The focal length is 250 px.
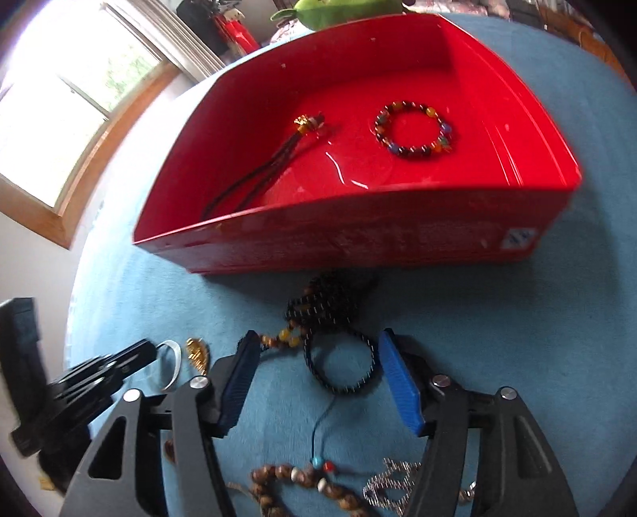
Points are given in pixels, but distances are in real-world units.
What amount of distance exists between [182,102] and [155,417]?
28.39 inches

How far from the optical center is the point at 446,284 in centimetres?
11.4

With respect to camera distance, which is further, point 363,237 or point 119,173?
point 119,173

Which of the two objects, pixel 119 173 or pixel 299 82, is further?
pixel 119 173

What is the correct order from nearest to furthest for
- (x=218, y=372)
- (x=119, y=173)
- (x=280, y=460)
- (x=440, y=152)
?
(x=218, y=372)
(x=280, y=460)
(x=440, y=152)
(x=119, y=173)

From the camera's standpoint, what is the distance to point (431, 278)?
0.119 metres

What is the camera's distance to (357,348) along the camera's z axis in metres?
0.123

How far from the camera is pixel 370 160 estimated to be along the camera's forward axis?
0.512 ft

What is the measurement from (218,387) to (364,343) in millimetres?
76

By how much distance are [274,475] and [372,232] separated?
148 millimetres

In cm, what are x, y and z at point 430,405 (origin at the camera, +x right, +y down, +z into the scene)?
(3.7, 4.4, 6.6)

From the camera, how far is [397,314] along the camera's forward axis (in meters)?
0.120

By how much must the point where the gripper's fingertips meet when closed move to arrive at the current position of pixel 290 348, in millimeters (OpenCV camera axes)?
(-17, 8, 7)

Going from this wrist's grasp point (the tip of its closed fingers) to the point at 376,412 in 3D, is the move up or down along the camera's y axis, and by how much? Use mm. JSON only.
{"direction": "down", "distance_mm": 35}

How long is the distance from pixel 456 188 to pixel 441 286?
0.068 metres

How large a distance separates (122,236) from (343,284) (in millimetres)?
386

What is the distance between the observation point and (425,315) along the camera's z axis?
11.4cm

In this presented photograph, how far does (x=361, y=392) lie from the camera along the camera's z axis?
11.4 centimetres

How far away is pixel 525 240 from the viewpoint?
7.8 centimetres

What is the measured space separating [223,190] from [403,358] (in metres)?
0.202

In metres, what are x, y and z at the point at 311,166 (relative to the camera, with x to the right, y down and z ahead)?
(-0.005, -0.081, 0.176)

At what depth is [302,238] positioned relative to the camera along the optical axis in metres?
0.102

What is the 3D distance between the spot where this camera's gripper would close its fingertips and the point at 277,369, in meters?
0.034

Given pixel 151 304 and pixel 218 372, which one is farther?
pixel 151 304

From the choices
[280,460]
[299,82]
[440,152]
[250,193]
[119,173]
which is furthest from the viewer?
[119,173]

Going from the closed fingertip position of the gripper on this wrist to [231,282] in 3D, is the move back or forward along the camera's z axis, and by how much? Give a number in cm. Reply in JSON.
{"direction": "forward", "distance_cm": 4.1}

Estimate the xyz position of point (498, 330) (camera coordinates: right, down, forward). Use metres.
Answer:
(0.091, 0.030, 0.096)
